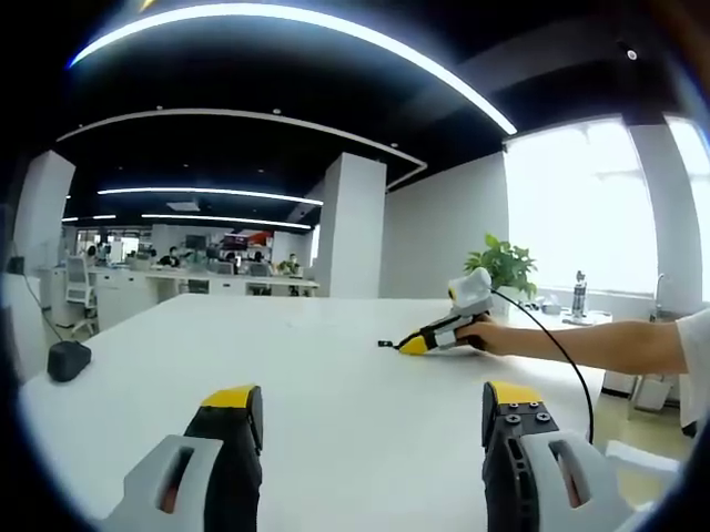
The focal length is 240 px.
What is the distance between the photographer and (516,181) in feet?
6.971

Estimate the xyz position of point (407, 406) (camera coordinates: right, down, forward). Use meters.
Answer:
(0.047, 0.142, 0.232)

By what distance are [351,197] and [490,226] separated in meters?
1.805

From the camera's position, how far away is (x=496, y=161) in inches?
88.39

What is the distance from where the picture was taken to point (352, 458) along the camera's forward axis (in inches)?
5.72

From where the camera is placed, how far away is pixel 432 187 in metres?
3.224

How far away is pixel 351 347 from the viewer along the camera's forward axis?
0.436 meters

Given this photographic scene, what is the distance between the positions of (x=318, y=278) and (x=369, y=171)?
1.704m

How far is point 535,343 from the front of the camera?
0.956 ft

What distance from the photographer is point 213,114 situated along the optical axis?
188.2 cm

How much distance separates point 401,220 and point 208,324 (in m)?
3.714

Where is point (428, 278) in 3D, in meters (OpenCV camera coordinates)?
(0.900, -0.005, 3.259)

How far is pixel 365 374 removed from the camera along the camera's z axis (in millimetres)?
319

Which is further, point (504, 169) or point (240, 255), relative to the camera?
point (240, 255)

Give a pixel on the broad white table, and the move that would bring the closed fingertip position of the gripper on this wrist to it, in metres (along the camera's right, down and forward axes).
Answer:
[333,377], offset (-0.041, 0.083, 0.174)

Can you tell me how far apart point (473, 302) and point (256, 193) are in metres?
5.075

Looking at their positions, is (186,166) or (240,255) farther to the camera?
(240,255)

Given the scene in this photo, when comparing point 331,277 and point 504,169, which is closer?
point 504,169
